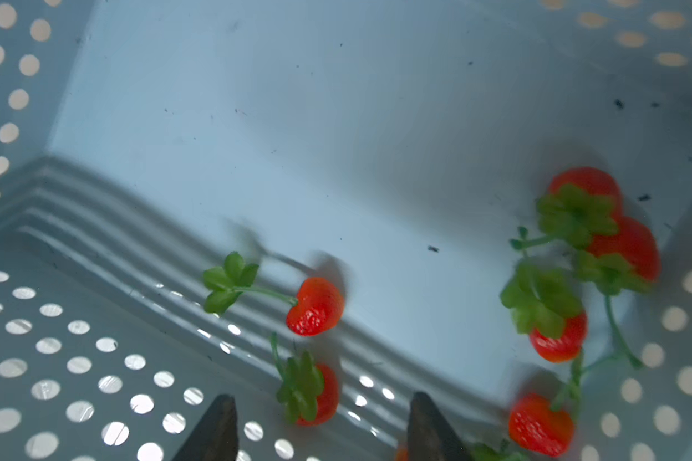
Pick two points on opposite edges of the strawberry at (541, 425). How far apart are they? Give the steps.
Real span: about 1.9 cm
Opposite edges: (528, 449), (551, 409)
Apparent span = sqrt((551 - 528)^2 + (449 - 409)^2) = 46 px
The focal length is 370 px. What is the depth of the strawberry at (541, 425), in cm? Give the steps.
Distance from the camera = focal length * real span / apparent span = 370 * 1.9 / 46 = 15.3 cm
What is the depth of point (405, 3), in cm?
15.7
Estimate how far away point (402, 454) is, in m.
0.17
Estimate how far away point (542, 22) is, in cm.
14.0
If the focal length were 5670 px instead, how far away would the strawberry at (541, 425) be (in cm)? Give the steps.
Distance from the camera = focal length * real span / apparent span = 5670 * 1.9 / 46 = 234.2 cm
